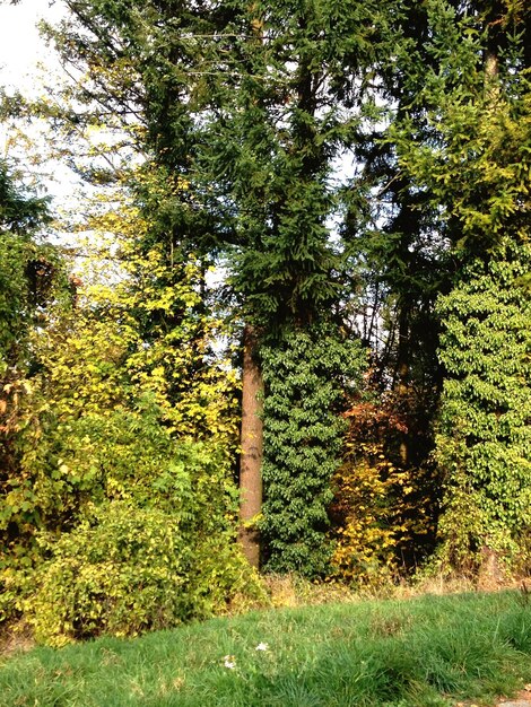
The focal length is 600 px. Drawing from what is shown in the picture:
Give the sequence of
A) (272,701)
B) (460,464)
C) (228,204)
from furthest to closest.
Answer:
1. (228,204)
2. (460,464)
3. (272,701)

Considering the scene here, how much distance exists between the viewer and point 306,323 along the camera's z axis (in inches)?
466

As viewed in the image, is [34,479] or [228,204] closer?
[34,479]

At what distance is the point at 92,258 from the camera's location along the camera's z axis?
1237 cm

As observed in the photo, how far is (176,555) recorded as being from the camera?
6.59m

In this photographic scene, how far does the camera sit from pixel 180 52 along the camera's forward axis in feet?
44.4

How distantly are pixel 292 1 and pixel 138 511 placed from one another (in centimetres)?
961

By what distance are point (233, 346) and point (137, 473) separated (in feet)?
16.6

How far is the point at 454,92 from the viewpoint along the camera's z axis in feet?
30.4

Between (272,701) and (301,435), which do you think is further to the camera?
(301,435)

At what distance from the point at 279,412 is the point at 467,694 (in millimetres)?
8265

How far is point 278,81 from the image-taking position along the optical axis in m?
11.4

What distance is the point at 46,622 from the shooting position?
19.9ft

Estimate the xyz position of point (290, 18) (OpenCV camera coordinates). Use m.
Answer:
(0.48, -6.26, 11.28)

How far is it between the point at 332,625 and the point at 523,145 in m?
7.29

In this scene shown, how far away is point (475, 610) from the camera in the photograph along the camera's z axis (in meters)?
4.97

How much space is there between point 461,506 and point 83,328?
7580 millimetres

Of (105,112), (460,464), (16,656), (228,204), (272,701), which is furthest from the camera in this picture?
(105,112)

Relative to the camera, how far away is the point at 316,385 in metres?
11.5

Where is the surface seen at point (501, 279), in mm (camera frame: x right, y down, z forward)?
(3883, -1220, 9945)

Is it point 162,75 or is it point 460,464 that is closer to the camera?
point 460,464

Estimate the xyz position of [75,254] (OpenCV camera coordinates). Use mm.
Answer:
(-4329, -2248, 13719)

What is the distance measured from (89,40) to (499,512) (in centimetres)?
1521
